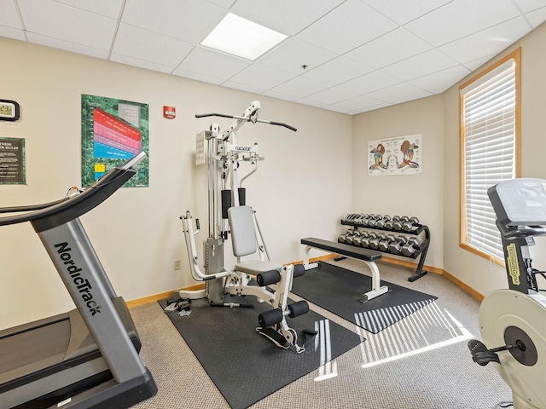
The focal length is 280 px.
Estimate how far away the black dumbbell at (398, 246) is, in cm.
371.9
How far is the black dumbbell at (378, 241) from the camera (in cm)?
393.6
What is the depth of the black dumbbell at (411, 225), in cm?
387.9
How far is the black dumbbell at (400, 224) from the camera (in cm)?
397.9
